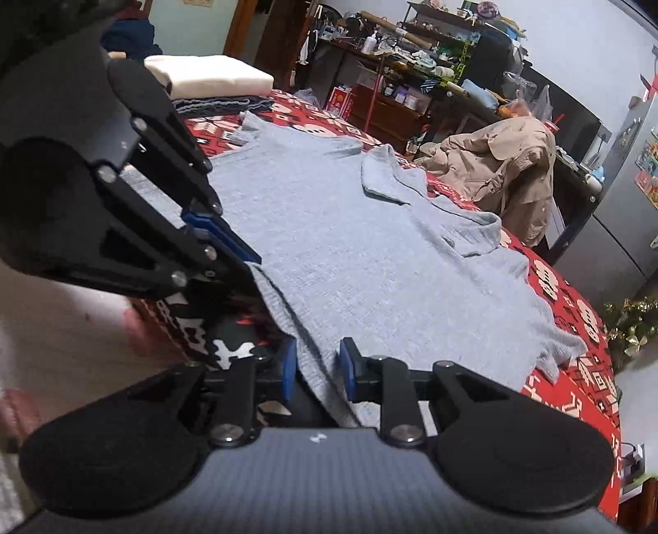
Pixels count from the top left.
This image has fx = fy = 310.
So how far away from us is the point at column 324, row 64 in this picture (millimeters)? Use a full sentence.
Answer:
The distance from the camera to the point at column 324, row 64 is 2246 millimeters.
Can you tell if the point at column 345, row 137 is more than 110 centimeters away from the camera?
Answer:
No
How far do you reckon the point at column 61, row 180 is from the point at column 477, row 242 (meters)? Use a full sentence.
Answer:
The point at column 477, row 242 lies at a distance from the point at column 61, row 180 of about 0.447 meters.
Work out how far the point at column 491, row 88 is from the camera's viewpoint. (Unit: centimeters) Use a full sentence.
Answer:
In camera coordinates, the point at column 491, row 88 has a depth of 125.9 centimeters.
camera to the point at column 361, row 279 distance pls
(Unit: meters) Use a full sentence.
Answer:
The point at column 361, row 279 is at a depth of 0.253 meters.
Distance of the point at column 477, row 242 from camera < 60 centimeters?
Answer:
Yes
